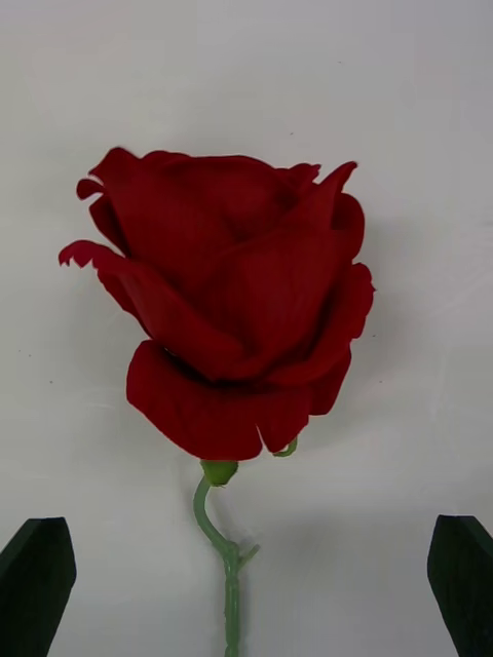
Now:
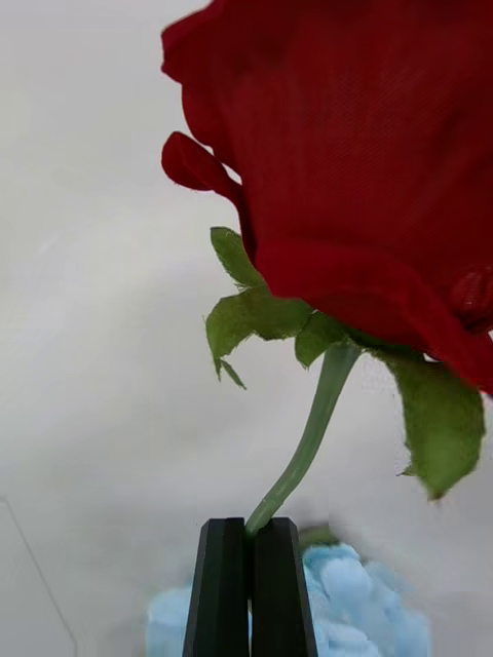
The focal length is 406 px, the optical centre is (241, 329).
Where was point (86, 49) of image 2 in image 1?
[36, 52]
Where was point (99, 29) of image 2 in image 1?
[53, 27]
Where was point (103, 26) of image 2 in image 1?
[59, 23]
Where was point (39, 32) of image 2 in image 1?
out of view
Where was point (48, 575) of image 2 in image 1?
out of view
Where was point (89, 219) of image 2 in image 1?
[28, 275]
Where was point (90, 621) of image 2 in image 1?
out of view
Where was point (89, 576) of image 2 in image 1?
out of view
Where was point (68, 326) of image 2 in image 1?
out of view
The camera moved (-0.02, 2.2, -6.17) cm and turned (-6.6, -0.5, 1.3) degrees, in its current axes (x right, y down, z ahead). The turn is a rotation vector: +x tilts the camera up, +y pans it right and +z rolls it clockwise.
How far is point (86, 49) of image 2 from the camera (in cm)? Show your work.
Match in image 1: (36, 52)
Lens distortion: too large to triangulate
Estimated depth ~ 19.5 cm
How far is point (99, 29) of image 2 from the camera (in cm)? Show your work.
Match in image 1: (53, 27)
Lens distortion: too large to triangulate
Estimated depth ~ 19.3 cm
